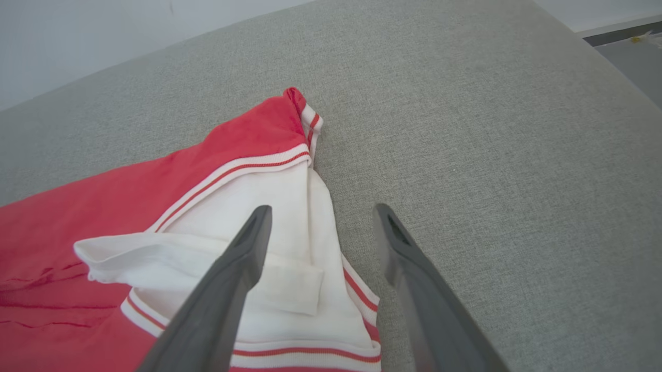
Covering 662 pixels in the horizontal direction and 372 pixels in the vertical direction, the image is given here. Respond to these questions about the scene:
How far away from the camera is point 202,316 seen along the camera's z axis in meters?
0.063

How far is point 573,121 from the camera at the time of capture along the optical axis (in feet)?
0.592

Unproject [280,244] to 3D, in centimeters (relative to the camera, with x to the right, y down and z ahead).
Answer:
(-3.1, 2.4, 15.4)

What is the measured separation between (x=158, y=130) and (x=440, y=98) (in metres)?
0.252

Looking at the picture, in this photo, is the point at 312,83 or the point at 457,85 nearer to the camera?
the point at 457,85

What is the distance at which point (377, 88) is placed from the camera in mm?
218

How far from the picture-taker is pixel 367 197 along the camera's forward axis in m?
0.175

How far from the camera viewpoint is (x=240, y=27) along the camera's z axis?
318 millimetres

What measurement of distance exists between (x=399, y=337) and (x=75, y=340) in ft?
0.668

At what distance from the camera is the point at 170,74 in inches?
11.09

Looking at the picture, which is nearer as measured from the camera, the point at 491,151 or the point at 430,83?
the point at 491,151

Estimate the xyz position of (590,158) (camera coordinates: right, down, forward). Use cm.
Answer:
(17.8, -3.2, 16.7)

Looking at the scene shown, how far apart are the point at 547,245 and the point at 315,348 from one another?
148 mm

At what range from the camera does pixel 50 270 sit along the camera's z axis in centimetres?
17.8

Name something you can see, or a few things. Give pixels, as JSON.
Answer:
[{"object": "floor", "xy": [631, 57]}]

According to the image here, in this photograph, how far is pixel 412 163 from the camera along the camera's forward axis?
0.593ft

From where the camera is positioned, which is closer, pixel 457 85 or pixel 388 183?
pixel 388 183

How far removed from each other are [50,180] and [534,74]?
0.447 meters
